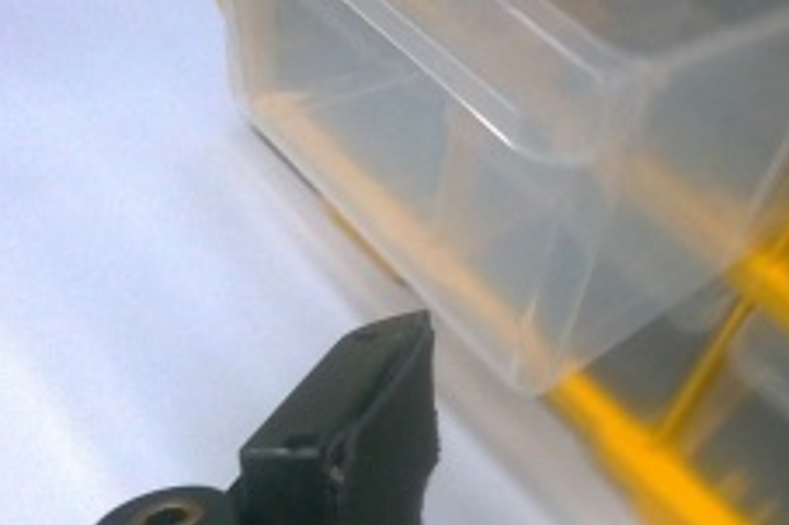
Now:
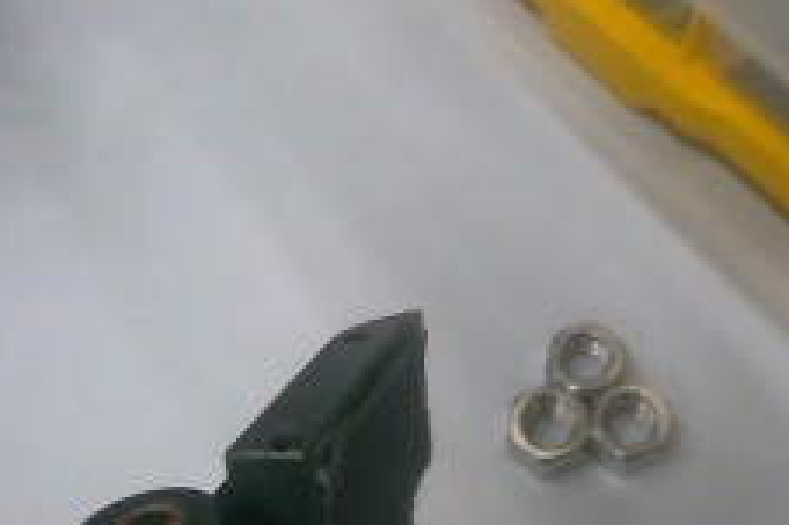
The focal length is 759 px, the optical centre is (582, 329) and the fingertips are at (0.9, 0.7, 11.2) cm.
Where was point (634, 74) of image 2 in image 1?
[393, 249]
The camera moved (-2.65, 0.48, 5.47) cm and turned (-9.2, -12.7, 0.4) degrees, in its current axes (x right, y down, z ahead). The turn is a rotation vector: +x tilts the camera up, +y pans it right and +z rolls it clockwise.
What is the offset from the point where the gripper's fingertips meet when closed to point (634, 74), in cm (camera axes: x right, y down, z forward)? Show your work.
Match in image 1: (393, 249)
Lens distortion: small
Without the rotation = (393, 249) rotated by (9.2, 12.7, -0.4) degrees = (561, 127)
Disparity in x = 561 - 634 = -73 px
Pixels from centre = 561 - 582 = -21 px
Depth = (focal length · move right - pixels from centre · move ahead) / disparity = (759 · (-2.65) - (-21) · 5.47) / (-73) = (-2011.35 - (-114.87)) / (-73) = -1896.48 / (-73) = 26.0 cm
Right of the camera = (x - centre x) · depth / focal length = (634 - 582) · 26.0 / 759 = 1.8 cm
Down from the camera = (y - centre y) · depth / focal length = (74 - 329) · 26.0 / 759 = -8.7 cm
From the fingertips = (right, down, depth) - fingertips = (1.8, -8.7, 26.0) - (0.9, 0.7, 11.2) = (0.9, -9.4, 14.8) cm
Is that point where the fingertips would close? no
